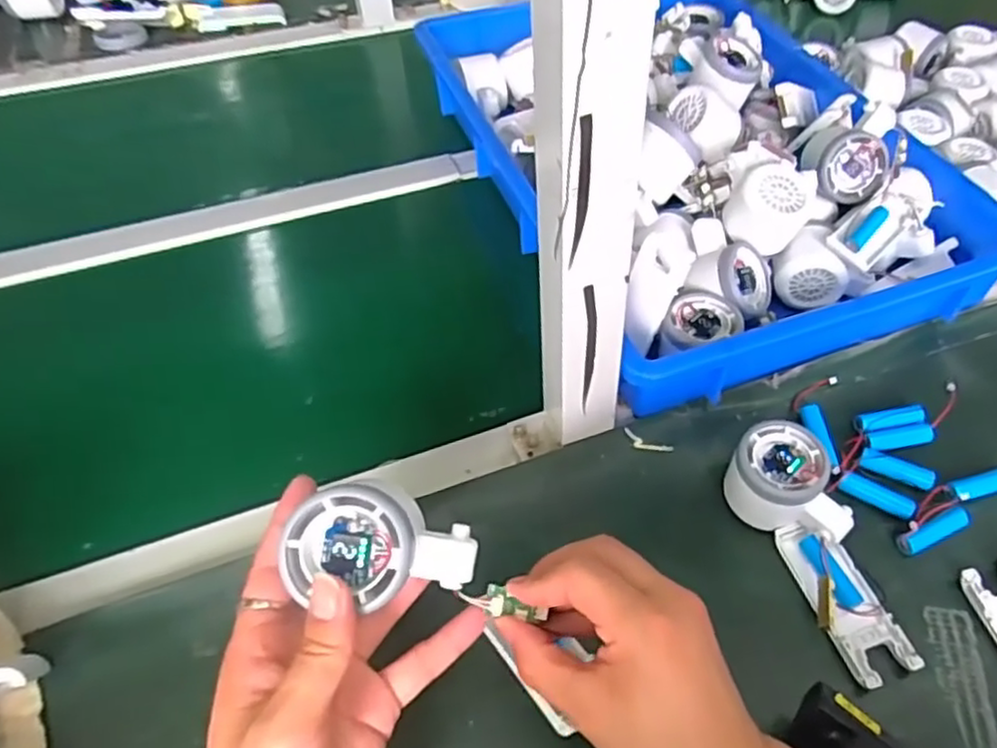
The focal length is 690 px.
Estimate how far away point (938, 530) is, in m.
0.44
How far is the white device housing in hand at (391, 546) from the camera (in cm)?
32.1
